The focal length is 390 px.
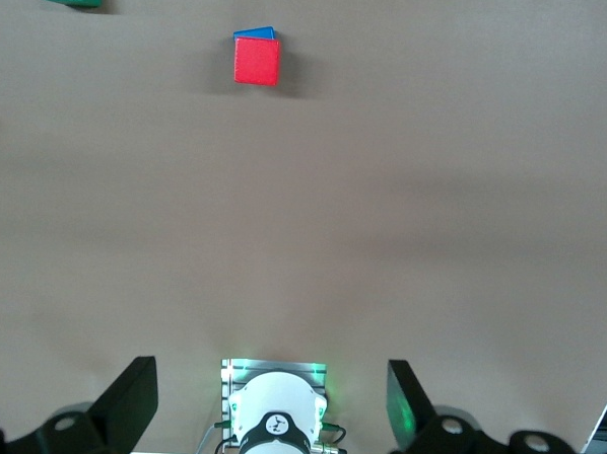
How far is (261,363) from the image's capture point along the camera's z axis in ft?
2.395

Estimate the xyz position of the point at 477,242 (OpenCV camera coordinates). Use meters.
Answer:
(0.284, 0.026, 0.640)

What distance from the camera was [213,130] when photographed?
0.567 metres

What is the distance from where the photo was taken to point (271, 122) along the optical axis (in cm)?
56.5

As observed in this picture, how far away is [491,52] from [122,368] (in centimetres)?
80.8

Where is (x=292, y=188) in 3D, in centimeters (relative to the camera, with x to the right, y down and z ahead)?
(-1.7, -5.8, 60.3)

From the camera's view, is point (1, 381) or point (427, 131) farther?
point (1, 381)

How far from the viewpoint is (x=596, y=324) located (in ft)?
2.313

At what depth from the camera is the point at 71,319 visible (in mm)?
689

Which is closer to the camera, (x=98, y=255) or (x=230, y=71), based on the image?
(x=230, y=71)

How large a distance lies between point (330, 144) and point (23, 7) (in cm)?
44.1

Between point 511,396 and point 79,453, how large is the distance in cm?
86.3

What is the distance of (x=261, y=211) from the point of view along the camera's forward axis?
2.021ft

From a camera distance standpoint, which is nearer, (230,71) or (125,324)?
(230,71)

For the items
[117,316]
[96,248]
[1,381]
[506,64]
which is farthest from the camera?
[1,381]

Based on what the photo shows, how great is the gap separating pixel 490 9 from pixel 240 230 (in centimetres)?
46.8

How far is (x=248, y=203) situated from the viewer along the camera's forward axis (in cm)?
61.1

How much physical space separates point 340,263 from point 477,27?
1.288 feet

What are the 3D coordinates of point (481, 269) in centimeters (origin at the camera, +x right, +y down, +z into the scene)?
(29.9, 7.1, 65.9)

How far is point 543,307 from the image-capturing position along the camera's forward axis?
2.262 ft

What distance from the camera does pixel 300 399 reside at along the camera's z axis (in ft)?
2.312

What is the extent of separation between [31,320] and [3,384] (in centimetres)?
17.3

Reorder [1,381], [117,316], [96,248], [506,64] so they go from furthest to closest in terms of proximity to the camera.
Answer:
[1,381] → [117,316] → [96,248] → [506,64]
